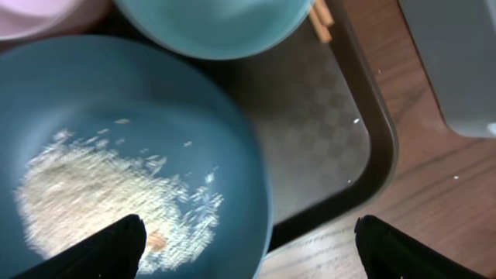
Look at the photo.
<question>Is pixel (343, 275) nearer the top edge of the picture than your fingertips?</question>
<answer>no</answer>
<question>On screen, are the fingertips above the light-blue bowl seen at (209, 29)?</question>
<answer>no</answer>
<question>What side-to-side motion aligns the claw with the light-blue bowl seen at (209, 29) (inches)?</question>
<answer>left by 1.1 inches</answer>
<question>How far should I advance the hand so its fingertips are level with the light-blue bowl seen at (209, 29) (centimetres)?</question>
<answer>12.9 centimetres</answer>
